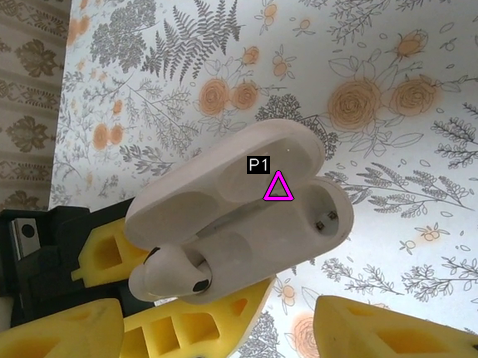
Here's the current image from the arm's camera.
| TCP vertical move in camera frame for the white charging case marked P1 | up |
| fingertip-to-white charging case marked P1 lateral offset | right 1.7cm |
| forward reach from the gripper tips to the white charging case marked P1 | 1.1cm |
